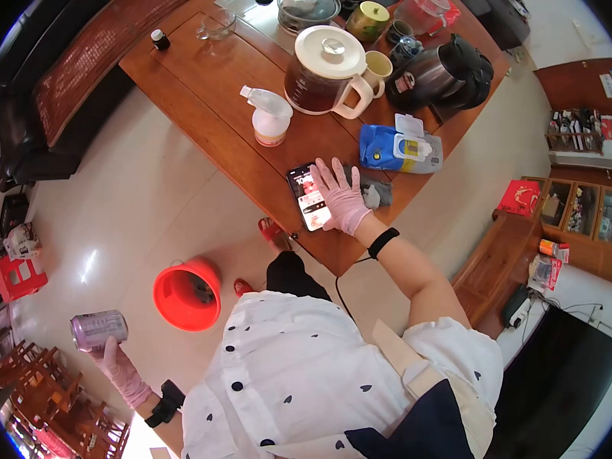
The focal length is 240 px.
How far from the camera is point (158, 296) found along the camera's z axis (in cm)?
90.5

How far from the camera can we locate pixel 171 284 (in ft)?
3.389

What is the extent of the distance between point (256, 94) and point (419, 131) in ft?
1.399

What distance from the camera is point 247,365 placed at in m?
0.225

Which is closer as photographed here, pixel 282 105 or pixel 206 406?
pixel 206 406

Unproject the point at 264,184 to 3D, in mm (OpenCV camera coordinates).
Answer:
(-99, -108, 556)

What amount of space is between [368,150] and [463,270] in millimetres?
1310

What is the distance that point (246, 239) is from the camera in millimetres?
1198

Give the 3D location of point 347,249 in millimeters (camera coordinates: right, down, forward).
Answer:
(111, 54, 616)

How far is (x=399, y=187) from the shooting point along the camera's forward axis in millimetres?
613

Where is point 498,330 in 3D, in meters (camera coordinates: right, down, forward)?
(1.285, 0.667, 1.071)

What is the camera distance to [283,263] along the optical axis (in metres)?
0.873

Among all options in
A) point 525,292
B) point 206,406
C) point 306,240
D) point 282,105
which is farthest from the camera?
point 525,292

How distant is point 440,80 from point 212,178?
3.418 ft

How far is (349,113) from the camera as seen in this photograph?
509 millimetres

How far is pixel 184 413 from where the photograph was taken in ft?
0.626

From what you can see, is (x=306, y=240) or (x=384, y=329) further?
(x=306, y=240)

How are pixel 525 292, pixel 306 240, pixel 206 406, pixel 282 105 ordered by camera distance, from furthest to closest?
pixel 525 292
pixel 306 240
pixel 282 105
pixel 206 406

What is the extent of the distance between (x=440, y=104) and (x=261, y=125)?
458 mm

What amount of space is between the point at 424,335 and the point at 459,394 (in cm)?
7.7

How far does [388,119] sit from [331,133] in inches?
6.85

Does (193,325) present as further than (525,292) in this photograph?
No

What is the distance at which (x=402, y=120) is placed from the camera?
51.6 cm
